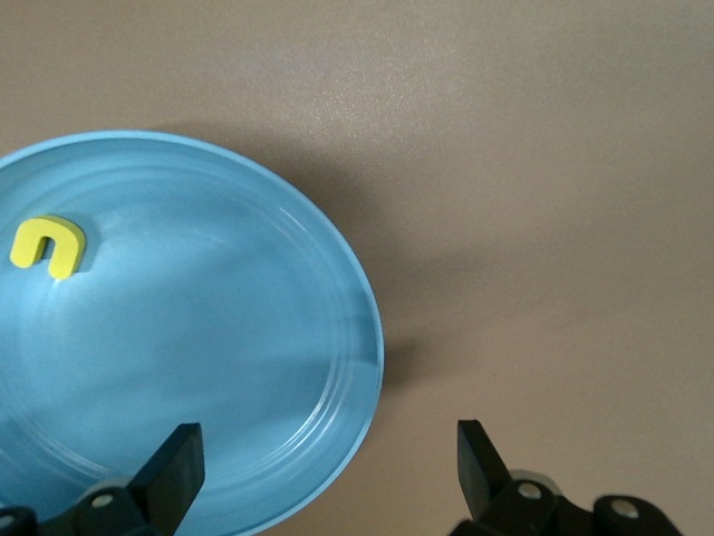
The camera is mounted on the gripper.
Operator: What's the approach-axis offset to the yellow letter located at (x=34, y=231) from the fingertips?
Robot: 1 inch
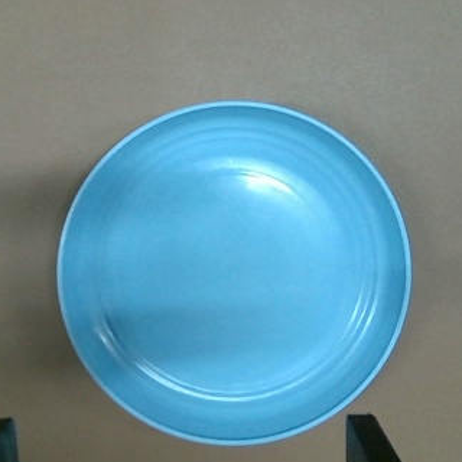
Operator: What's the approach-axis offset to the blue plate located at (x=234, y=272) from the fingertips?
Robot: 7 inches
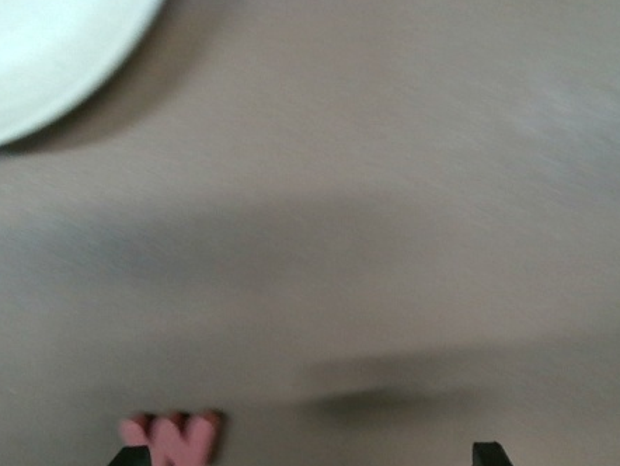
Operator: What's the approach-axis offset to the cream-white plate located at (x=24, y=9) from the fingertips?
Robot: 2 inches
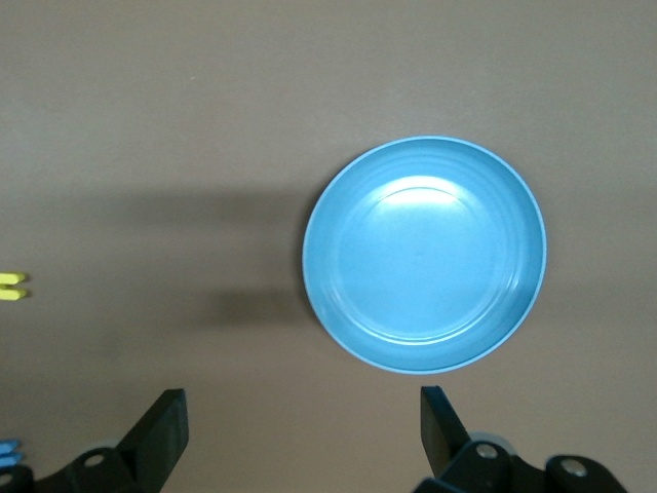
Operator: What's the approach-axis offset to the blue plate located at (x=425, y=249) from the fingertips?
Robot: 7 inches
